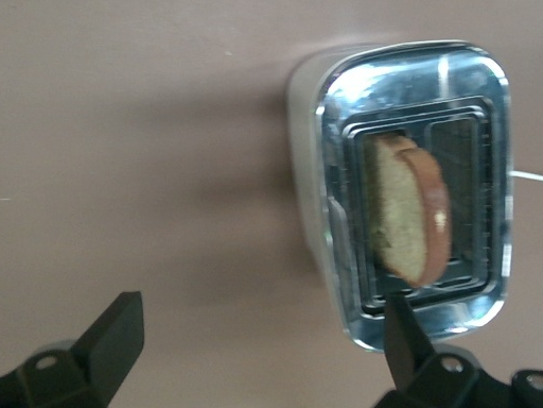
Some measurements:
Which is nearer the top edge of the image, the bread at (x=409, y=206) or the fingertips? the bread at (x=409, y=206)
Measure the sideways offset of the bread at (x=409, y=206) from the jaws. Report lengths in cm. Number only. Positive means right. 8.9
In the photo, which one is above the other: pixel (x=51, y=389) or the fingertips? the fingertips
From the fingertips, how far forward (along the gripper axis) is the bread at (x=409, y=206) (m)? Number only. 0.115
